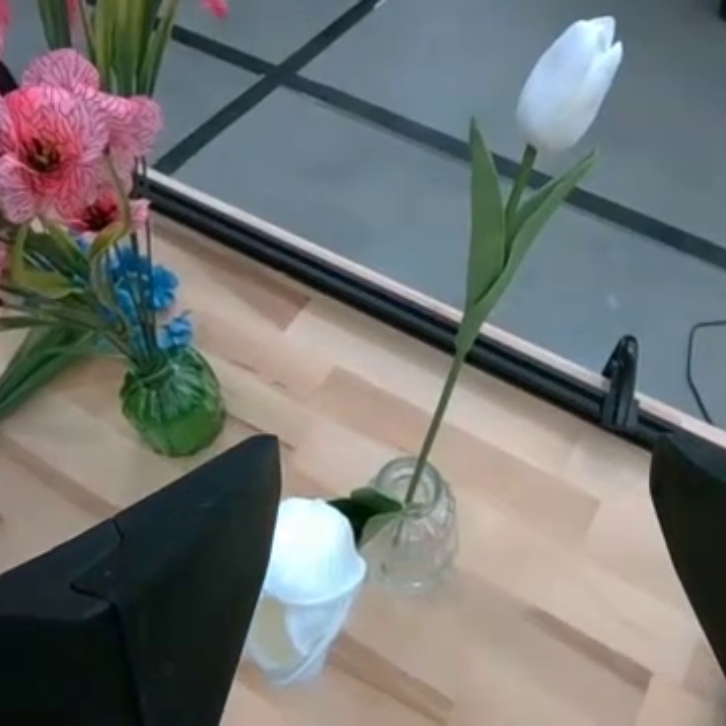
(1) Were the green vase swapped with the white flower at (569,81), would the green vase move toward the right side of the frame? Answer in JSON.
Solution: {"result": "yes"}
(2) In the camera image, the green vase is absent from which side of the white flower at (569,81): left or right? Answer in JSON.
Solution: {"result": "right"}
